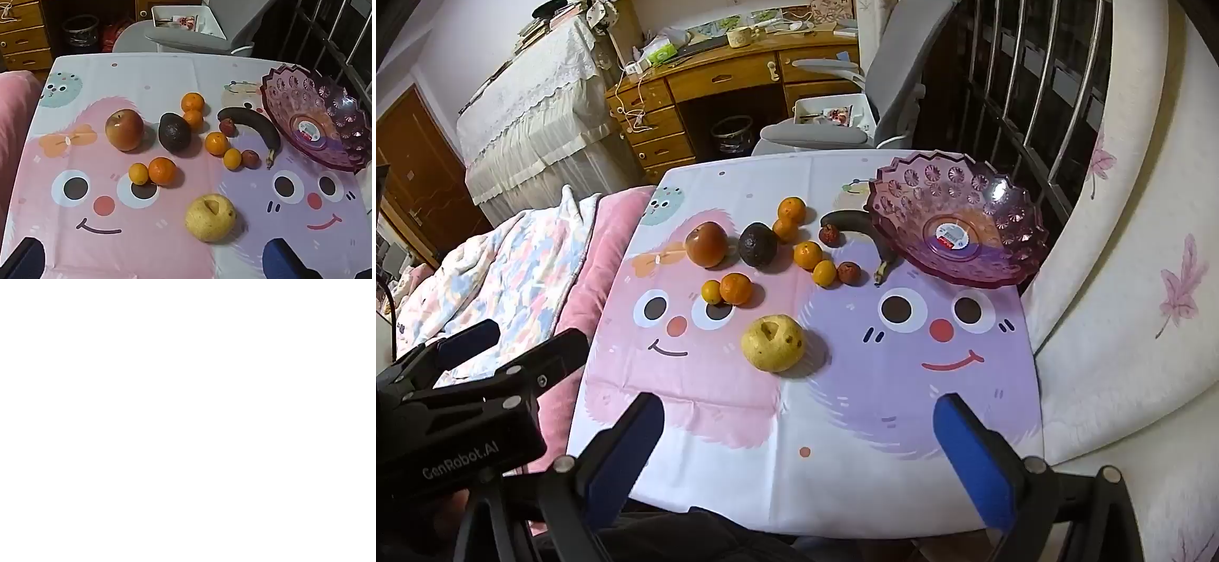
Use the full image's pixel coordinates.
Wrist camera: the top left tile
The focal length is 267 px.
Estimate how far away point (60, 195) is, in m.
0.416
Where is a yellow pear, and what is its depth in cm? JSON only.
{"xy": [210, 218], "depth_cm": 34.2}
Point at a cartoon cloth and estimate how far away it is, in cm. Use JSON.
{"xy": [135, 275], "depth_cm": 35.3}
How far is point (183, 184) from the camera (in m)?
0.429
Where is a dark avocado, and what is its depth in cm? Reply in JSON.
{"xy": [174, 132], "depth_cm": 42.1}
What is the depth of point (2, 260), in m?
0.356
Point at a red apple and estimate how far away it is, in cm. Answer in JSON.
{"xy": [124, 129], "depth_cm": 42.4}
